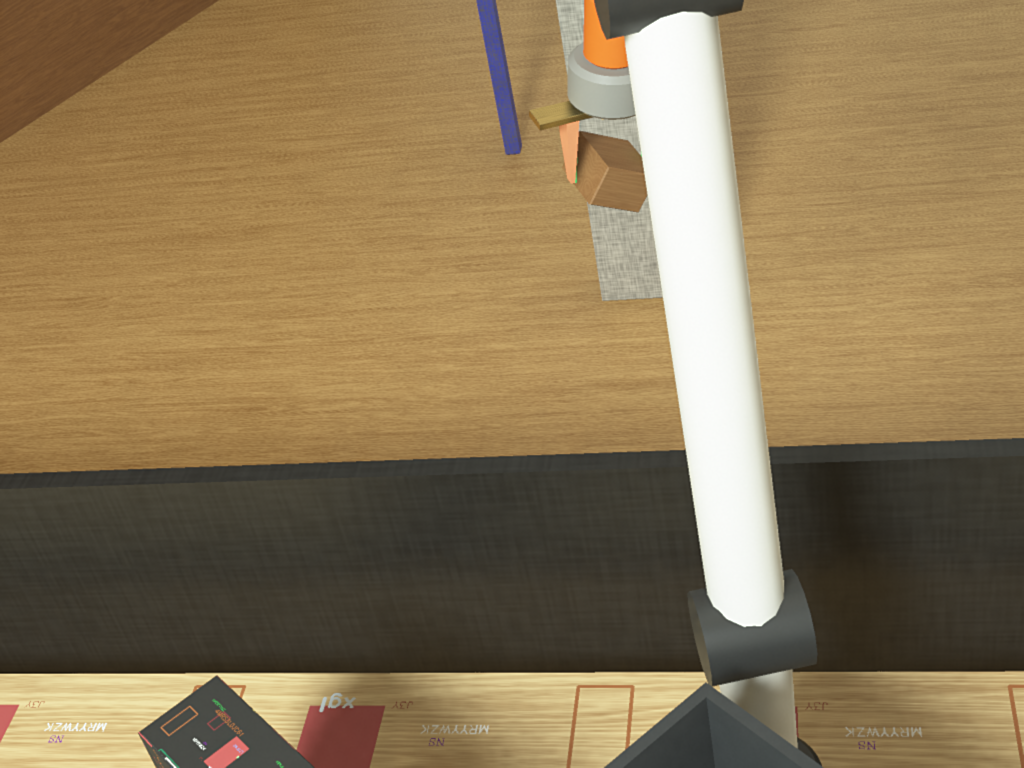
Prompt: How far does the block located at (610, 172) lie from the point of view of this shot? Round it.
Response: Roughly 112 cm

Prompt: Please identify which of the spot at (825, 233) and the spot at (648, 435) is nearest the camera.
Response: The spot at (648, 435)

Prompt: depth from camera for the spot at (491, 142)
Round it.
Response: Roughly 317 cm

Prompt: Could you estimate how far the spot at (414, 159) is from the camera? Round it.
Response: Roughly 317 cm

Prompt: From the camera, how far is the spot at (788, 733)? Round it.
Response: Roughly 94 cm

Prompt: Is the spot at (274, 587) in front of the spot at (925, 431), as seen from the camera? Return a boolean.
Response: True

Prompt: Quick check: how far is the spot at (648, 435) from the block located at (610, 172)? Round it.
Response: Roughly 121 cm

